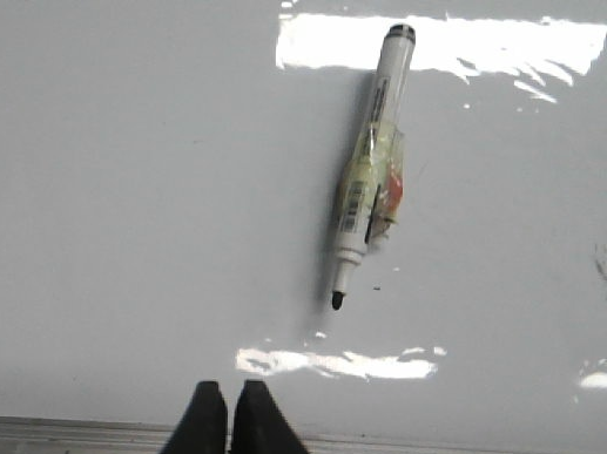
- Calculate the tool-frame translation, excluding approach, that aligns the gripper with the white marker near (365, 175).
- 6 cm to the right; 2 cm up
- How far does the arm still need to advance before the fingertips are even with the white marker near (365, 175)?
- 16 cm
